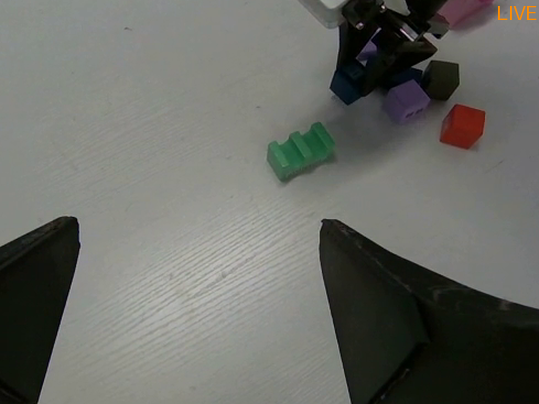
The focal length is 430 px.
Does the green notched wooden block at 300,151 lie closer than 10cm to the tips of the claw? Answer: no
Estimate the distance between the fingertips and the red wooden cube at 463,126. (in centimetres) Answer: about 37.4cm
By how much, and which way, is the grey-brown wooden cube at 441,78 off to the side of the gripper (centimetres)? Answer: right 24.1cm
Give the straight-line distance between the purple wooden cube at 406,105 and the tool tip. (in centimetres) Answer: about 35.9cm
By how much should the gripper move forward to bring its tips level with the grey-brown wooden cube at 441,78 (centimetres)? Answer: about 28.2cm
